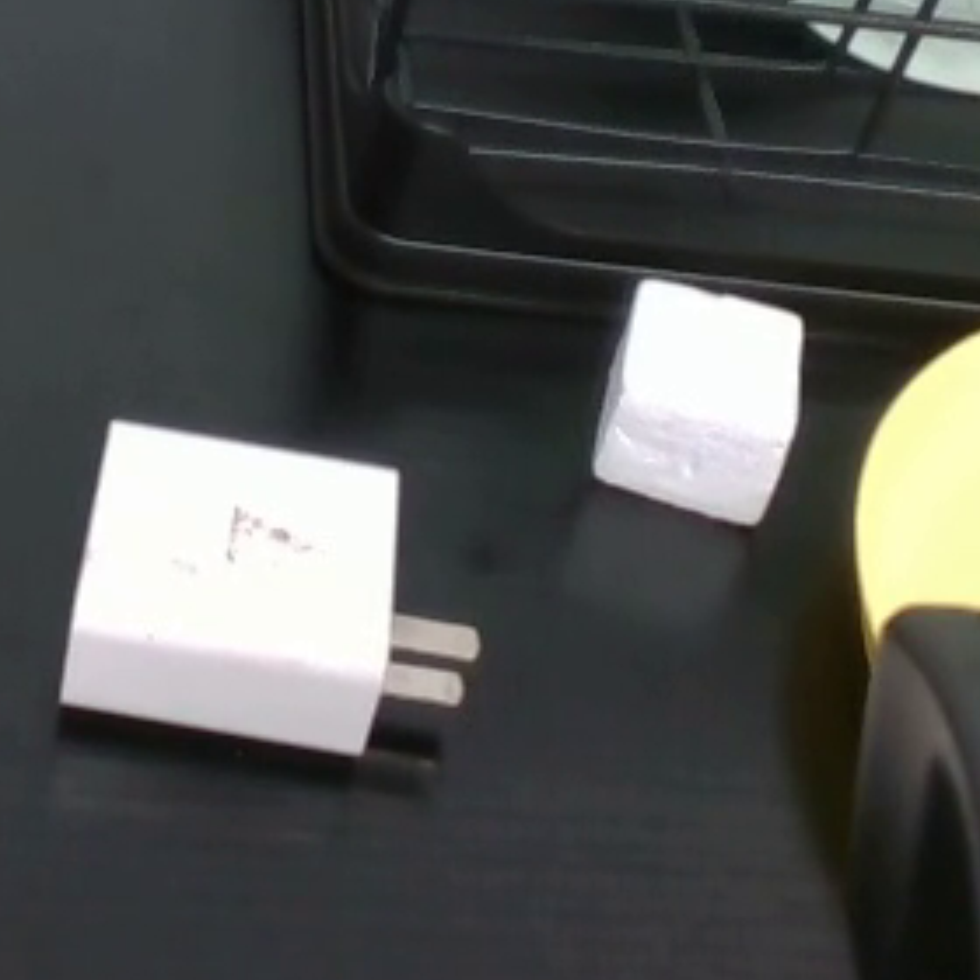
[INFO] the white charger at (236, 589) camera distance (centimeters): 36.1
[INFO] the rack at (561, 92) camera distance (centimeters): 51.2
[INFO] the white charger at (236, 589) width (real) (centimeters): 5.1
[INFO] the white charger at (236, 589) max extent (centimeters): 7.3
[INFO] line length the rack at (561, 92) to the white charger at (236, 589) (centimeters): 19.5
